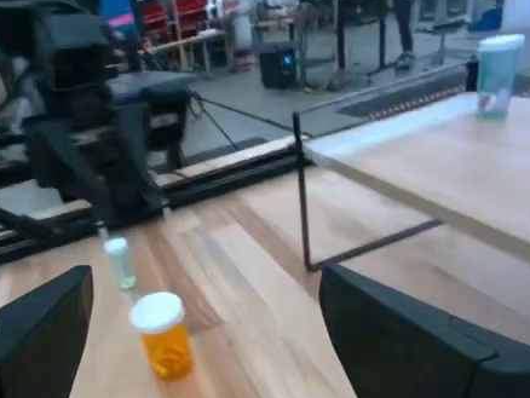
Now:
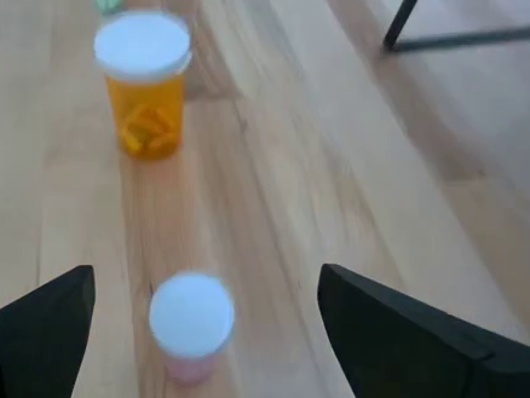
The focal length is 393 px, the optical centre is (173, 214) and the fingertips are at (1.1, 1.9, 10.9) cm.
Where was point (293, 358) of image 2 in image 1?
out of view
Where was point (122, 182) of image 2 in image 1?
out of view
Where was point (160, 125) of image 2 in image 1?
[176, 354]
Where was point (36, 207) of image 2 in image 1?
out of view
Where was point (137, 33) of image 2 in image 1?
[153, 304]
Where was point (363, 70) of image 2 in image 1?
[297, 287]
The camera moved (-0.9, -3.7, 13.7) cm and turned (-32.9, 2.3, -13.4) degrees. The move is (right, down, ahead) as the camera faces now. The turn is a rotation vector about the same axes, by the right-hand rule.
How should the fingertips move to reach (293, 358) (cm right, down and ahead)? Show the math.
Same point in image 1: out of view, so can't triangulate
Depth ≈ 17.0 cm
Right of the camera = (x - centre x) · depth / focal length = (293 - 173) · 17.0 / 393 = 5.2 cm
Down from the camera = (y - centre y) · depth / focal length = (358 - 214) · 17.0 / 393 = 6.2 cm
From the fingertips = (right, down, depth) - fingertips = (5.2, 6.2, 17.0) - (1.1, 1.9, 10.9) = (4.1, 4.3, 6.1) cm
If I closed now, would that point be between the fingertips? no
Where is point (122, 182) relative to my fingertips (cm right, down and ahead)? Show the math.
Same point in image 1: out of view, so can't triangulate
Depth ≈ 22.2 cm
Right of the camera = (x - centre x) · depth / focal length = (122 - 173) · 22.2 / 393 = -2.9 cm
Down from the camera = (y - centre y) · depth / focal length = (182 - 214) · 22.2 / 393 = -1.8 cm
From the fingertips = (right, down, depth) - fingertips = (-2.9, -1.8, 22.2) - (1.1, 1.9, 10.9) = (-4.0, -3.7, 11.3) cm
If I closed now, would that point be between the fingertips? no
